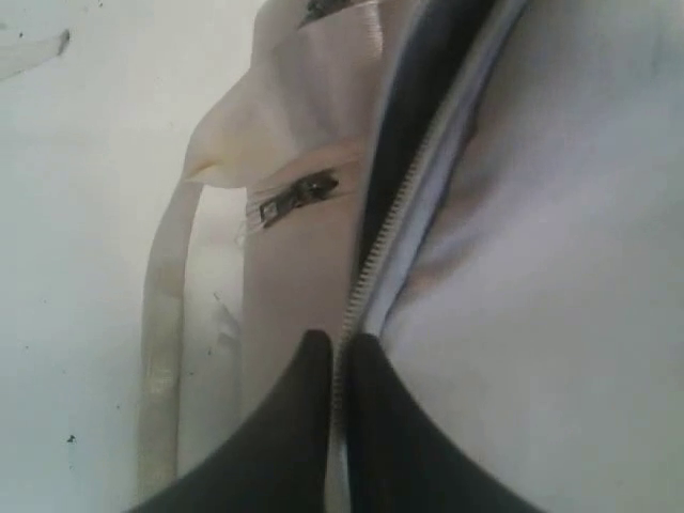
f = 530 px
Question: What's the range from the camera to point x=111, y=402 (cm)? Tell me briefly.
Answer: Roughly 26.5cm from the viewpoint.

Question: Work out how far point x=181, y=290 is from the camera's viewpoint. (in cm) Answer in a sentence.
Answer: I'd say 27.9cm.

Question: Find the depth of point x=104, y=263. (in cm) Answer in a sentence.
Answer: I'd say 27.8cm.

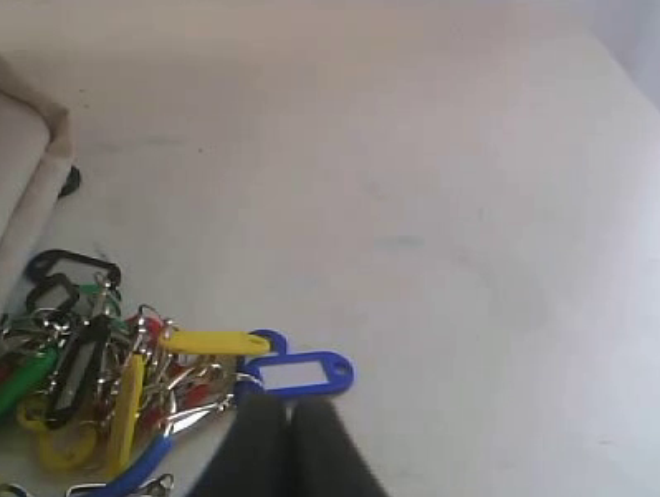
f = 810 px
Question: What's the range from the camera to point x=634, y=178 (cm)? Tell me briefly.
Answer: Roughly 48.7cm from the viewpoint.

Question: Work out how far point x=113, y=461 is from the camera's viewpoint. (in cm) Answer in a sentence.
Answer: I'd say 29.3cm.

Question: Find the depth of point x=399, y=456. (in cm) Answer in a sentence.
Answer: I'd say 31.8cm.

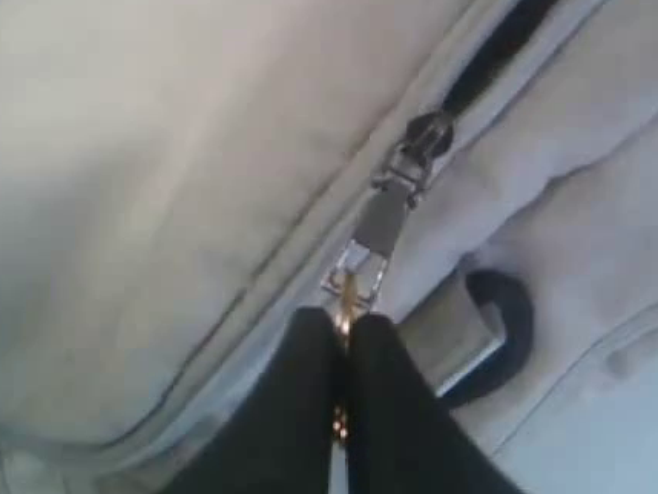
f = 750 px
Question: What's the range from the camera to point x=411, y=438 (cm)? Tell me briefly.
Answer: Roughly 8.4cm from the viewpoint.

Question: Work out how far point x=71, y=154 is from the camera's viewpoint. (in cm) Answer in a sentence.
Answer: I'd say 22.0cm.

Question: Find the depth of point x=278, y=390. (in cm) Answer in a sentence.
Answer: I'd say 9.3cm.

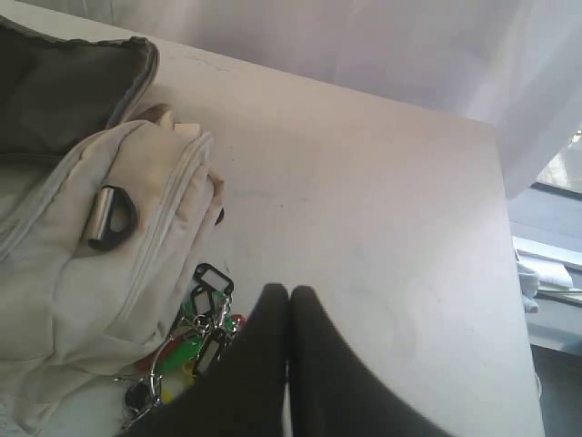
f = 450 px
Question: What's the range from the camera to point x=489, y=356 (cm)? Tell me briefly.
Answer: Roughly 47.9cm from the viewpoint.

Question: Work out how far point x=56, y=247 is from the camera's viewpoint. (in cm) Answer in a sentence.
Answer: I'd say 30.6cm.

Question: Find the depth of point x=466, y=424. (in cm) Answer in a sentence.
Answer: I'd say 43.3cm.

